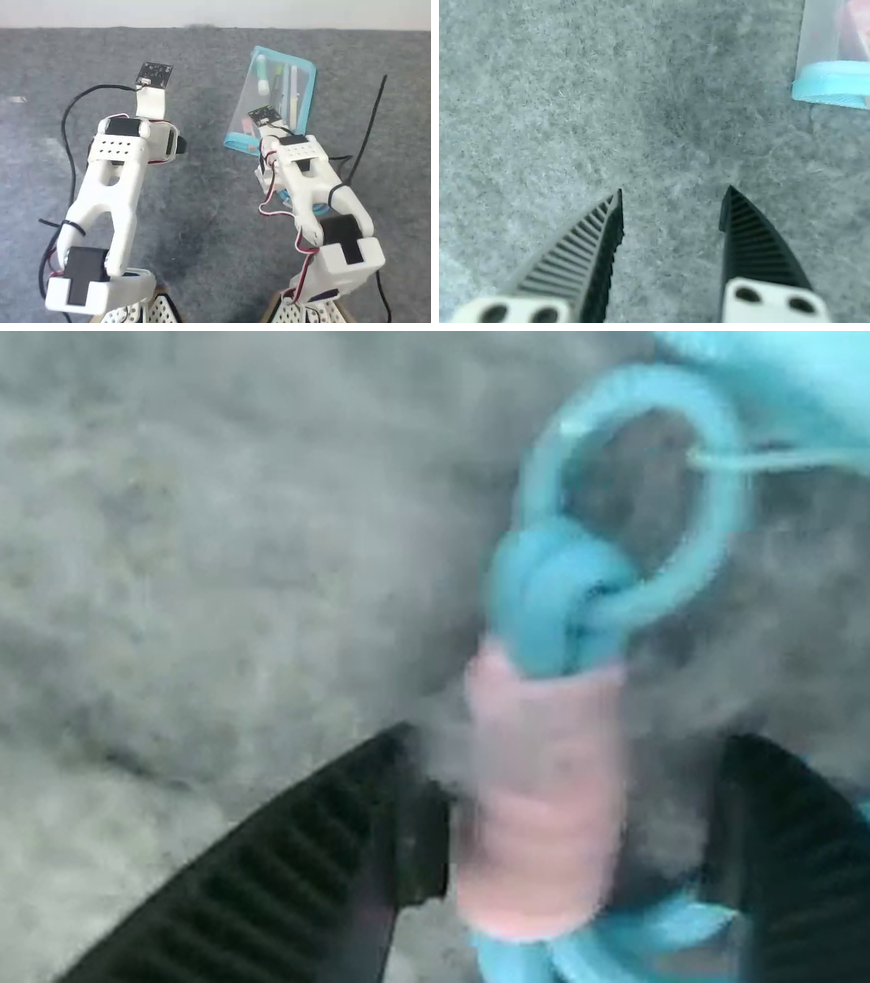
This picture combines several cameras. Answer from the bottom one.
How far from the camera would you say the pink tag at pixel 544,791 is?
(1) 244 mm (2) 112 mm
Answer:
2
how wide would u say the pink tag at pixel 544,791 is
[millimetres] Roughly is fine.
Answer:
16 mm
